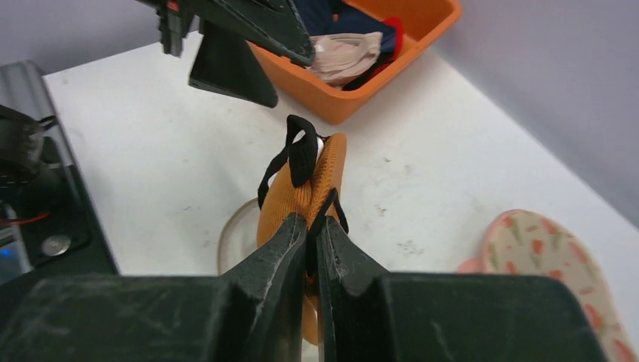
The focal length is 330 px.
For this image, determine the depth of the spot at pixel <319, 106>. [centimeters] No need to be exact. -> 53
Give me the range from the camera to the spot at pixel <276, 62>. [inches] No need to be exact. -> 19
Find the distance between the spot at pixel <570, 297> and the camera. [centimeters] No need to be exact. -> 3
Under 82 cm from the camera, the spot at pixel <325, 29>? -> Yes
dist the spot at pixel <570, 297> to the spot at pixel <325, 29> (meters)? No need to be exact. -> 0.69
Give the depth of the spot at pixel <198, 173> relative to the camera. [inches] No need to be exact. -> 20
